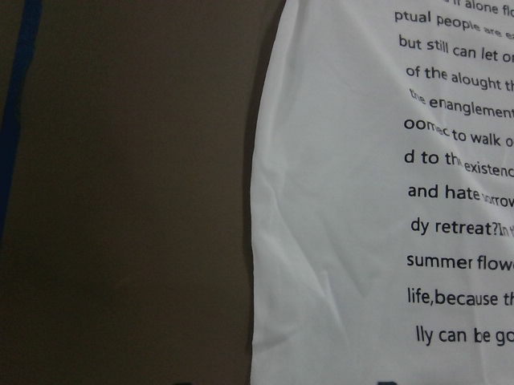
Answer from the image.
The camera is 21 centimetres above the table.
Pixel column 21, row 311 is 0 centimetres above the table.
